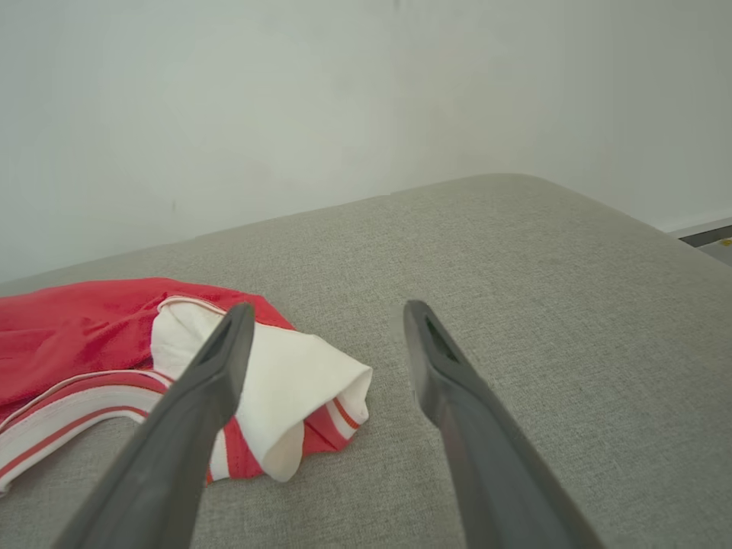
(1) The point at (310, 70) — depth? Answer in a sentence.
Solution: The distance between the lens and the point at (310, 70) is 540 mm.
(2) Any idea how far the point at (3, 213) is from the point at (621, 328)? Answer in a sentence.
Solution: distance from the point at (3, 213) to the point at (621, 328) is roughly 768 mm
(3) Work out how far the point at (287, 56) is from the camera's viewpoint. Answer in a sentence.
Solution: The scene depth at the point at (287, 56) is 525 mm.
